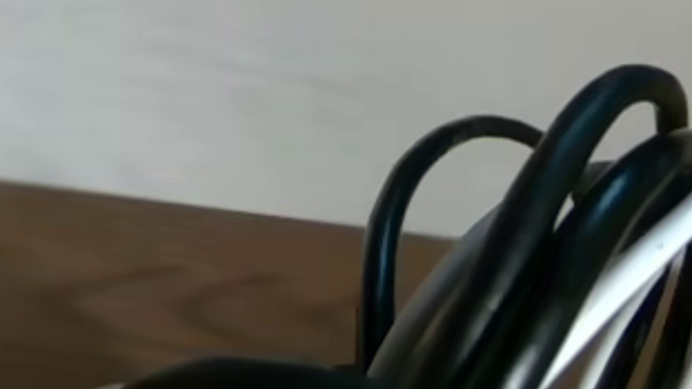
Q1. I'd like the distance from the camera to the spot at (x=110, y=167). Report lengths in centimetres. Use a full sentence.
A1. Relative to the camera, the spot at (x=110, y=167) sits at a depth of 54.7 cm.

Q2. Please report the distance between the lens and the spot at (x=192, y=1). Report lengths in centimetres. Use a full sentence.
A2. The spot at (x=192, y=1) lies at roughly 46.5 cm from the camera.

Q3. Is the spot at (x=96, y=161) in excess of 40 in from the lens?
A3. no

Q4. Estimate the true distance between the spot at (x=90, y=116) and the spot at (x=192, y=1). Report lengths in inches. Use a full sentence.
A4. The spot at (x=90, y=116) and the spot at (x=192, y=1) sit about 4.6 in from each other.

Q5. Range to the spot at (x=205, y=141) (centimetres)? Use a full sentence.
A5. The spot at (x=205, y=141) appears at a camera distance of 55.3 cm.

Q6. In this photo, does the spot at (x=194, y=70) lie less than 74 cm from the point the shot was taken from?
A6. yes

